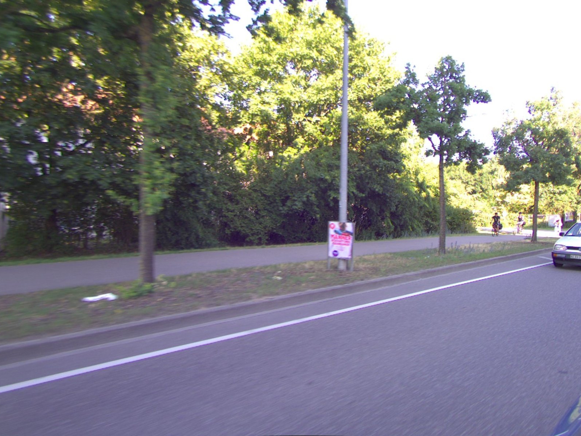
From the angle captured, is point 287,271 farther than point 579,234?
No

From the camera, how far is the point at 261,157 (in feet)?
71.7

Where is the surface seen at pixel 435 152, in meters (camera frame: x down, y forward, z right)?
(-2.16, 12.11, 4.96)

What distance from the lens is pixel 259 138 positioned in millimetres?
20204

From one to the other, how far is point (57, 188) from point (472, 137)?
515 inches

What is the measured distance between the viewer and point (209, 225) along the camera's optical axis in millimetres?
19361

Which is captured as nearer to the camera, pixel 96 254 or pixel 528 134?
pixel 96 254

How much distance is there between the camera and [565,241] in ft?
34.1

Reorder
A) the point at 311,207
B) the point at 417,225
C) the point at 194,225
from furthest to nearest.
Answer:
the point at 417,225 → the point at 311,207 → the point at 194,225

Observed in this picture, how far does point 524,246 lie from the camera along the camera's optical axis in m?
15.4

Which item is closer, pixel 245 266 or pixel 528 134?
pixel 245 266

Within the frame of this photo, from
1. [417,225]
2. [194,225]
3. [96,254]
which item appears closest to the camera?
[96,254]

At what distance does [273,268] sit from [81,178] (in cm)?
610

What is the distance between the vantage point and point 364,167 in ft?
56.7

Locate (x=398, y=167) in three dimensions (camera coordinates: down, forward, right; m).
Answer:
(-2.56, 18.67, 5.66)

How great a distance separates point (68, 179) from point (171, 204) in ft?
21.8

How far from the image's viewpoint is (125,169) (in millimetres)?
10375

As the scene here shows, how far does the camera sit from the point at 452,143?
469 inches

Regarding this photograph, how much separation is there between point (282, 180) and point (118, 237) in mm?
7901

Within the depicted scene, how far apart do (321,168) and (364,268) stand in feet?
24.5

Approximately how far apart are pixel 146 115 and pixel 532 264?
37.3ft

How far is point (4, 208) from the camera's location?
14.4 m

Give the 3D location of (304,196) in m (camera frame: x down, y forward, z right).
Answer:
(-0.92, 15.68, 0.61)
